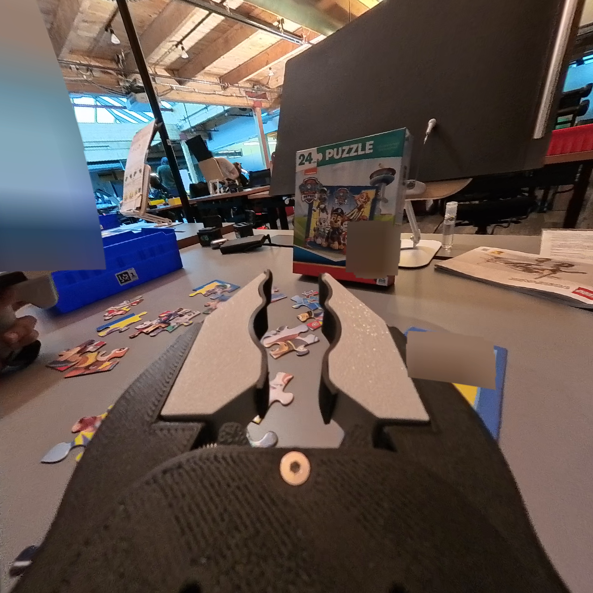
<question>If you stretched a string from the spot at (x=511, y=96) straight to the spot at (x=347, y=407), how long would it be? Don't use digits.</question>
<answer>forty-four centimetres</answer>
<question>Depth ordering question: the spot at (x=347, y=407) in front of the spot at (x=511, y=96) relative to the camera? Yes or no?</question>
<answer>yes</answer>
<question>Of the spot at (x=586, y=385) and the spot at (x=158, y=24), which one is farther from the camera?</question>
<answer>the spot at (x=158, y=24)</answer>
